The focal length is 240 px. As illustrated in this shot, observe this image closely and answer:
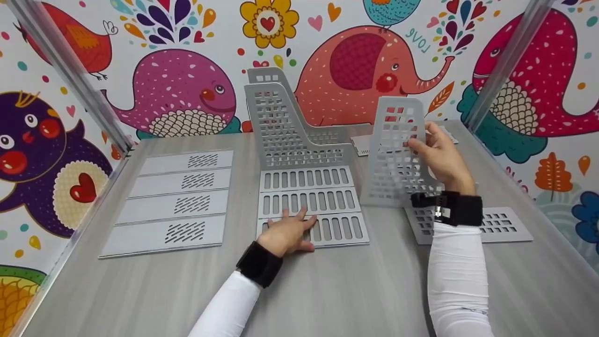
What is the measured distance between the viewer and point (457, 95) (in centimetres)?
79.8

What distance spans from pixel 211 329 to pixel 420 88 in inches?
31.88

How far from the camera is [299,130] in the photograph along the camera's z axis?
2.011 feet

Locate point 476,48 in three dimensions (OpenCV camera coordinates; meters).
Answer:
(0.499, -0.327, 0.689)

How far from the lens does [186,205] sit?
630mm

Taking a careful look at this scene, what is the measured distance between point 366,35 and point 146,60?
0.594m

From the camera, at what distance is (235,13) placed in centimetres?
59.5

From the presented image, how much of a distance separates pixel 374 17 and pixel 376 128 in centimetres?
32.2

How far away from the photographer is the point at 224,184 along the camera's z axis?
2.220 ft

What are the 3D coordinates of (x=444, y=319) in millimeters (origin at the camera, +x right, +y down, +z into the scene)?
(233, 249, 391)

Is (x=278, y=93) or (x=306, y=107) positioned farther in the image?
(x=306, y=107)

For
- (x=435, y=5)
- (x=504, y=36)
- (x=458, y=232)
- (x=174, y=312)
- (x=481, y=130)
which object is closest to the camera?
(x=458, y=232)

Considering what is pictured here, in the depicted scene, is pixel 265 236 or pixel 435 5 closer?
pixel 265 236

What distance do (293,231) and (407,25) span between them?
598 mm

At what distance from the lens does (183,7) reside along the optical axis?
1.902 ft

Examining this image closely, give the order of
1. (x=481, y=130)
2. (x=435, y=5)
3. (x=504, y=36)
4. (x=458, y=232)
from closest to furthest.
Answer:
1. (x=458, y=232)
2. (x=435, y=5)
3. (x=504, y=36)
4. (x=481, y=130)

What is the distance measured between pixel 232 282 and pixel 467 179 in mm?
441

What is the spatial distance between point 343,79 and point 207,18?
396 mm

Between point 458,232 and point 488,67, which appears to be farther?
point 488,67

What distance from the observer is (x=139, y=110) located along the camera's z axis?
0.758m

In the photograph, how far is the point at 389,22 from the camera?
0.627 m

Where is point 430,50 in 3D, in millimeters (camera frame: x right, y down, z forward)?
(367, -320, 687)

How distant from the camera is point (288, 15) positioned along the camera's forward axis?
604mm
